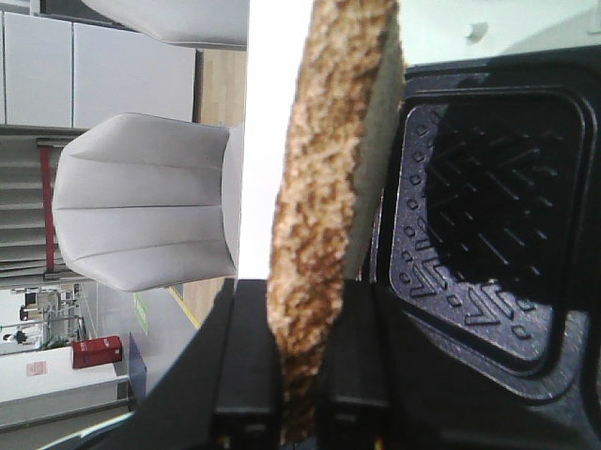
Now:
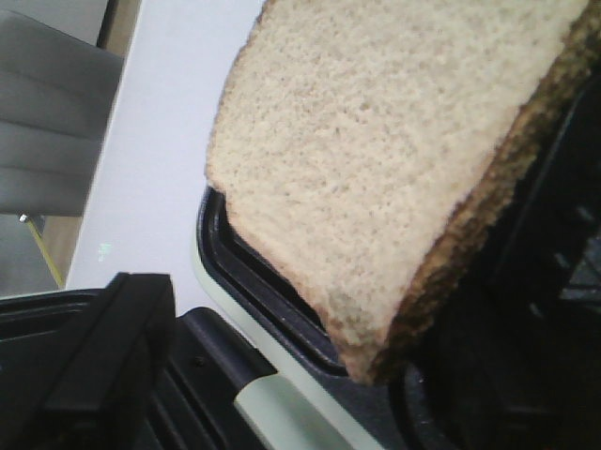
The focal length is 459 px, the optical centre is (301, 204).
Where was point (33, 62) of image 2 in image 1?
[154, 152]
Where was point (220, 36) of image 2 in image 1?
hidden
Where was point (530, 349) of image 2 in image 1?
on the gripper
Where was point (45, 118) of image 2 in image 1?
[172, 196]
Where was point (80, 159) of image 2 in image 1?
[206, 225]
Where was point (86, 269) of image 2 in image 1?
hidden
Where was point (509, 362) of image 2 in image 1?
on the gripper
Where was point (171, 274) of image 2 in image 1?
hidden
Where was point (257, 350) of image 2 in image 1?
hidden
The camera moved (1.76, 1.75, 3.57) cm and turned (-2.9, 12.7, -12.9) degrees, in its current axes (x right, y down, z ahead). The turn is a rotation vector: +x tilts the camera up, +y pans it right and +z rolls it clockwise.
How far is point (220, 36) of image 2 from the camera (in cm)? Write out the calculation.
Same point in image 1: hidden, so can't triangulate
Depth by eye ≈ 34.8 cm
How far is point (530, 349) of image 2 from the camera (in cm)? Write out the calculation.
Same point in image 1: it moves with the camera, so can't triangulate
Depth by eye ≈ 8.5 cm
